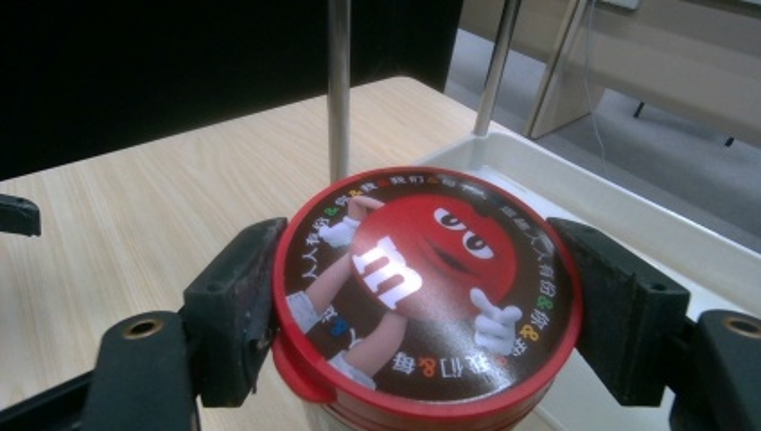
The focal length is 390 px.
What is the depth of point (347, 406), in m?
0.069
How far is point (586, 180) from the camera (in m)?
0.323
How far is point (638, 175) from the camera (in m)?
1.705
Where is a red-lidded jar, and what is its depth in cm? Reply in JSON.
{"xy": [429, 290], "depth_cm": 8.0}
